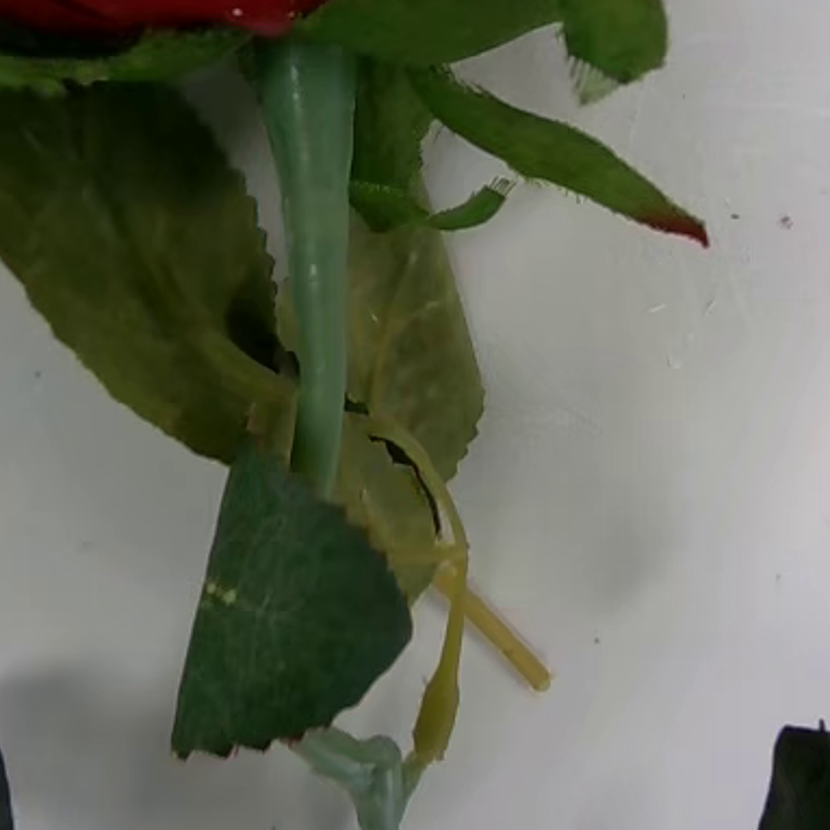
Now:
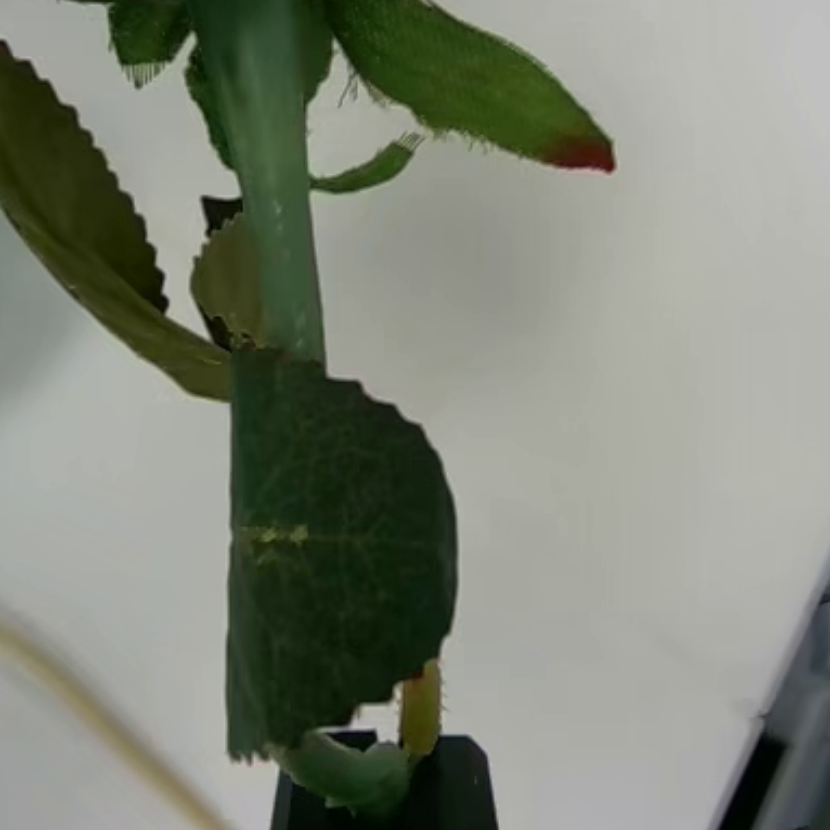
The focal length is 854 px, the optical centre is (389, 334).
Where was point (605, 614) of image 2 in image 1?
out of view
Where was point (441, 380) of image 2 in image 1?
out of view
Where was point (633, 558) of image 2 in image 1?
out of view
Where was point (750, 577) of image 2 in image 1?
out of view
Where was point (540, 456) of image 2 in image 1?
out of view
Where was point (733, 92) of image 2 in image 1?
out of view
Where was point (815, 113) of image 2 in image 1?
out of view
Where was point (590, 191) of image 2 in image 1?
out of view
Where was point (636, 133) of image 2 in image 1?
out of view
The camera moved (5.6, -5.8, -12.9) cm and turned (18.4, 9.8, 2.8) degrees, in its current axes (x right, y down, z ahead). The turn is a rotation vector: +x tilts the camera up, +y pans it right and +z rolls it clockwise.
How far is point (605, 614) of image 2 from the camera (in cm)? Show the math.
Same point in image 1: out of view, so can't triangulate
Depth ≈ 29.6 cm
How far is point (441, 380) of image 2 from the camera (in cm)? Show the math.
Same point in image 1: out of view, so can't triangulate
Depth ≈ 28.2 cm
